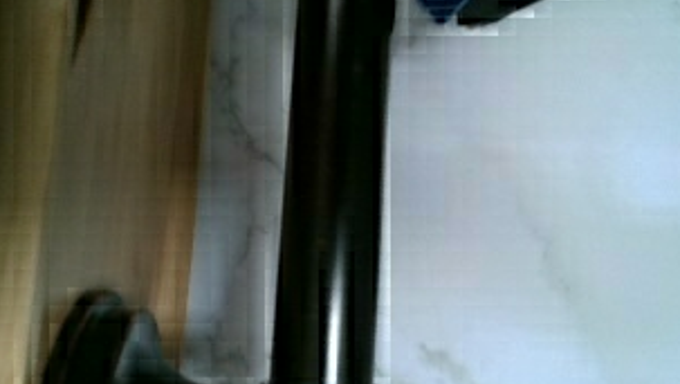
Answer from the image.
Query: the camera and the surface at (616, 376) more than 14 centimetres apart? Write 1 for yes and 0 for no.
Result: 1
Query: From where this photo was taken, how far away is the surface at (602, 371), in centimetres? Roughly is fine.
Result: 23 centimetres
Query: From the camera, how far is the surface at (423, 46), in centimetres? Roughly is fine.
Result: 24 centimetres
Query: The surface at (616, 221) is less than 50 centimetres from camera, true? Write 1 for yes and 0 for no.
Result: 1
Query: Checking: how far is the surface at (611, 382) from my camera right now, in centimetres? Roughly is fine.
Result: 23 centimetres
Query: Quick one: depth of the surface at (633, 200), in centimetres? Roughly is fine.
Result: 24 centimetres
